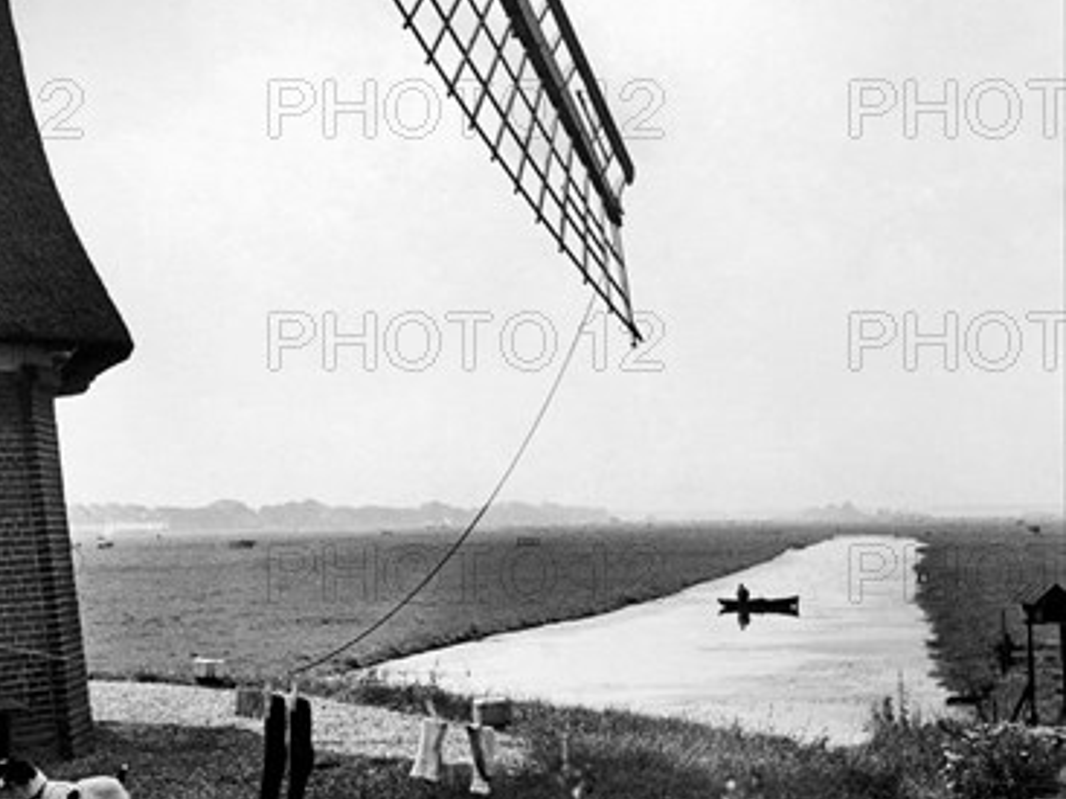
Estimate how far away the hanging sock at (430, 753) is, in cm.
1222.7
